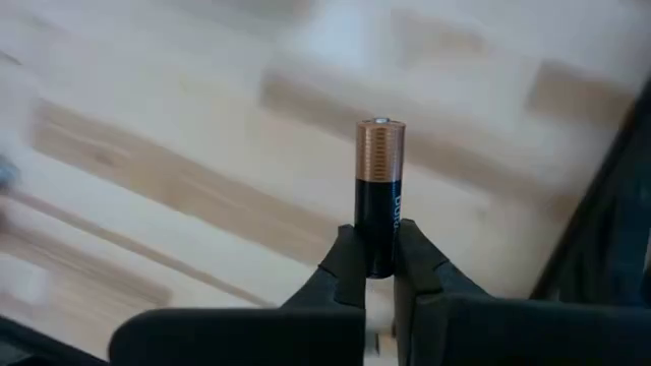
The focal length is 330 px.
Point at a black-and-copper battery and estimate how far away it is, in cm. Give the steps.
Position in the image: (380, 131)
Opposite edges: (376, 278), (381, 118)
Size in pixels = √((381 - 376)² + (278 - 118)²) = 160 px
True size ≈ 4.3 cm
Depth = focal length · true size / size in pixels = 330 · 4.3 / 160 = 8.9 cm
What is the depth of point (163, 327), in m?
0.035
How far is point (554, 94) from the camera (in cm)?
19.8
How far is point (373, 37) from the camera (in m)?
0.204
